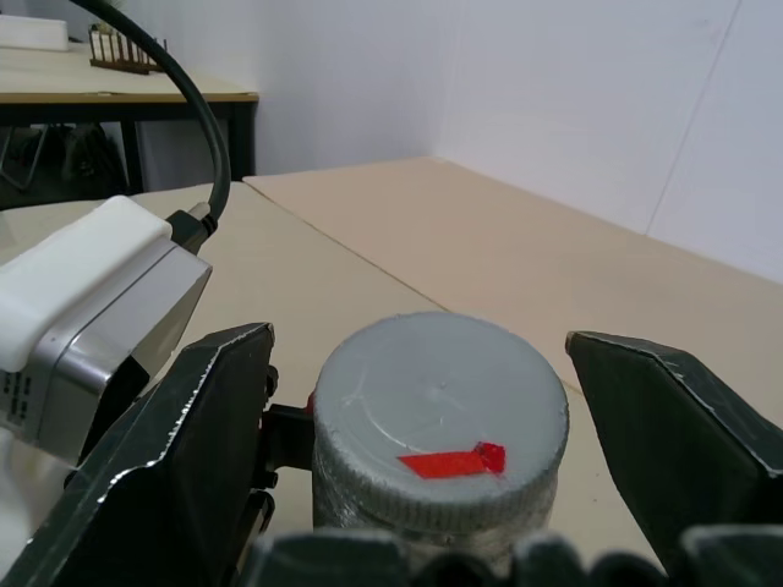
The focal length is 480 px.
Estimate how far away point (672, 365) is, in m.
0.072
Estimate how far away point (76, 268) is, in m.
0.101
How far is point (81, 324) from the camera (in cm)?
9.7
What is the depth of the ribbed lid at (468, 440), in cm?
7.8
